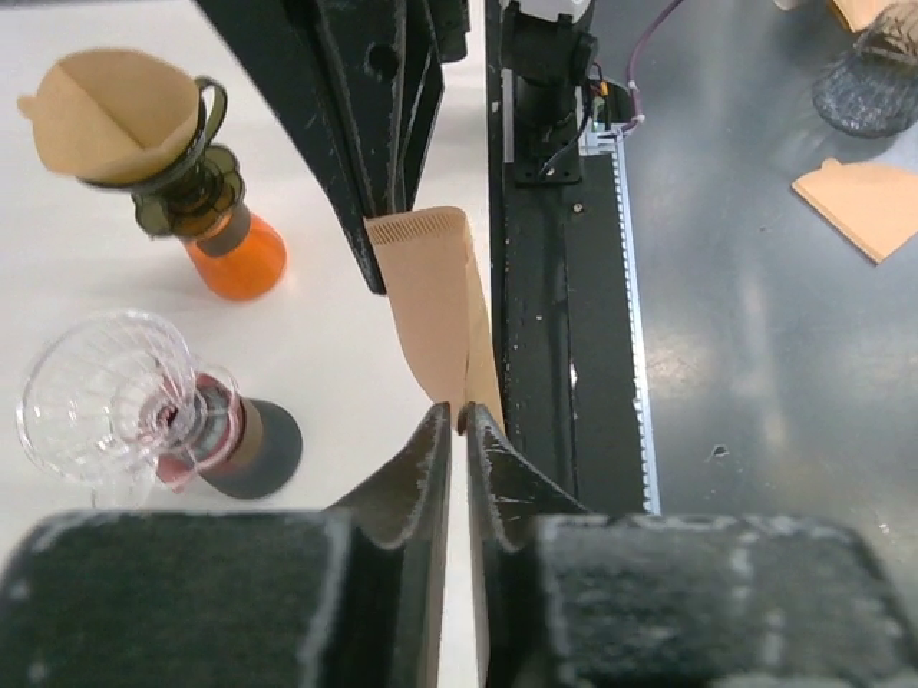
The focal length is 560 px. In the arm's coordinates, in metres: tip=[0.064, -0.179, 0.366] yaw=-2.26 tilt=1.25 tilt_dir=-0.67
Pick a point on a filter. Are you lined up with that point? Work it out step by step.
Filter: at (438, 308)
Where the gripper would land if it went straight down: (489, 518)
Gap right in the picture ≈ -0.004 m
Gap up in the picture ≈ 0.029 m
Picture right, in the arm's axes = (cos(yaw), sin(yaw)) = (cos(-2.26), sin(-2.26)) = (-0.636, -0.772)
Picture up, in the arm's axes = (-sin(yaw), cos(yaw)) = (0.772, -0.636)
Move = gap right × picture right + gap up × picture up = -0.004 × (-0.636, -0.772) + 0.029 × (0.772, -0.636) = (0.025, -0.015) m
New position = tip + move = (0.064, -0.179) + (0.025, -0.015) = (0.089, -0.194) m
Length of the move = √(0.025² + (-0.015)²) = 0.029 m
Lined up (within 0.02 m)? 0.029 ≥ 0.02, so no
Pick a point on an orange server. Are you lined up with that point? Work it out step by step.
Orange server: at (237, 258)
Where the gripper would land if it went straight down: (489, 518)
Gap right in the picture ≈ -0.229 m
Gap up in the picture ≈ 0.231 m
Picture right, in the arm's axes = (cos(yaw), sin(yaw)) = (cos(-2.26), sin(-2.26)) = (-0.636, -0.772)
Picture up, in the arm's axes = (-sin(yaw), cos(yaw)) = (0.772, -0.636)
Move = gap right × picture right + gap up × picture up = -0.229 × (-0.636, -0.772) + 0.231 × (0.772, -0.636) = (0.324, 0.030) m
New position = tip + move = (0.064, -0.179) + (0.324, 0.030) = (0.388, -0.149) m
Length of the move = √(0.324² + 0.030²) = 0.325 m
Lined up (within 0.02 m)? 0.325 ≥ 0.02, so no
